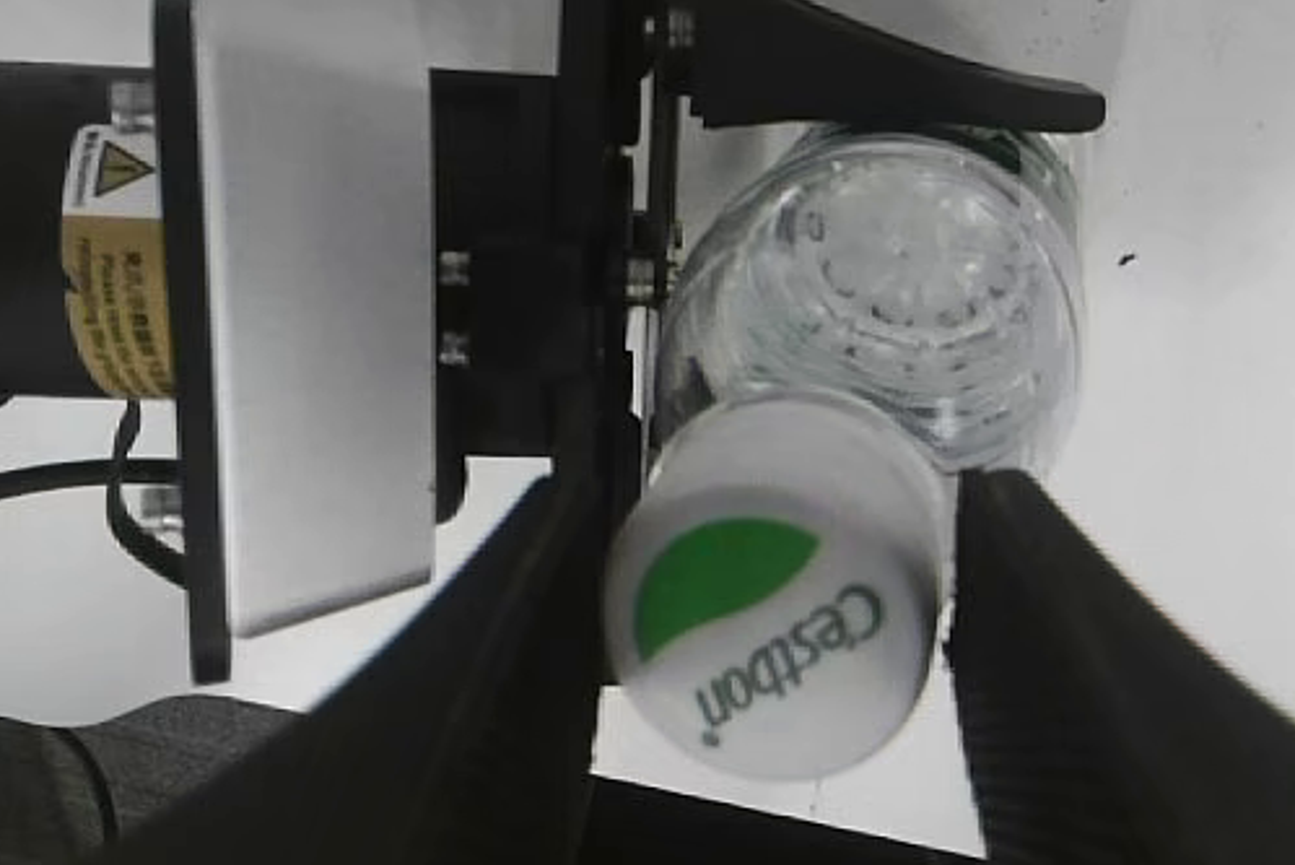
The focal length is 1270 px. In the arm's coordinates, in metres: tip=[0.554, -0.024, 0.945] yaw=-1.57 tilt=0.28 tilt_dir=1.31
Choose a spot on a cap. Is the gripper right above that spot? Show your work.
Cap: pixel (777, 622)
Going straight down, the gripper lands at: (783, 567)
Gap right in the picture ≈ 0.001 m
Gap up in the picture ≈ 0.000 m
Picture right, in the arm's axes = (cos(yaw), sin(yaw)) = (cos(-1.57), sin(-1.57)) = (0.001, -1.000)
Picture up, in the arm's axes = (-sin(yaw), cos(yaw)) = (1.000, 0.001)
Move = gap right × picture right + gap up × picture up = 0.001 × (0.001, -1.000) + 0.000 × (1.000, 0.001) = (0.000, -0.001) m
Goal = tip + move = (0.554, -0.024) + (0.000, -0.001) = (0.554, -0.025) m
Distance to move = √(0.000² + (-0.001)²) = 0.001 m
Lined up (within 0.02 m)? 0.001 < 0.02, so yes
